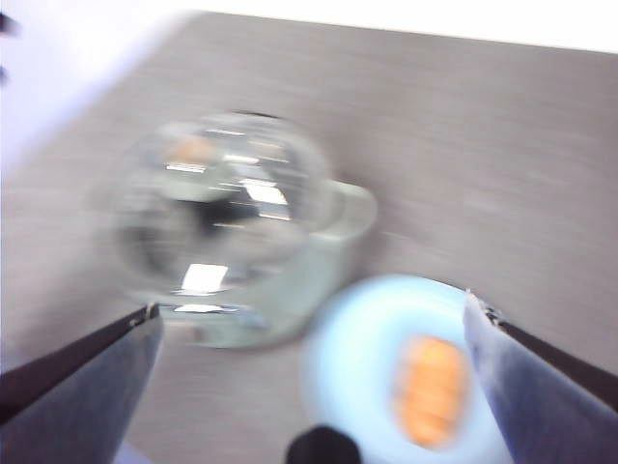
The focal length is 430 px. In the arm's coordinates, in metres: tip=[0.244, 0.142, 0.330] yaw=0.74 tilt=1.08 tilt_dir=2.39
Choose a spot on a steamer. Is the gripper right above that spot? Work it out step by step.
Steamer: at (223, 223)
Spot straight below the gripper: below the picture
Error right in the picture ≈ -0.158 m
Error up in the picture ≈ 0.296 m
Picture right, in the arm's axes = (cos(yaw), sin(yaw)) = (cos(0.74), sin(0.74)) = (0.738, 0.674)
Picture up, in the arm's axes = (-sin(yaw), cos(yaw)) = (-0.674, 0.738)
Move = error right · picture right + error up · picture up = -0.158 · (0.738, 0.674) + 0.296 · (-0.674, 0.738) = (-0.316, 0.112) m
Target = tip + move = (0.244, 0.142) + (-0.316, 0.112) = (-0.072, 0.254) m
Length of the move = √((-0.316)² + 0.112²) = 0.335 m
Lined up (within 0.02 m)? 0.335 ≥ 0.02, so no
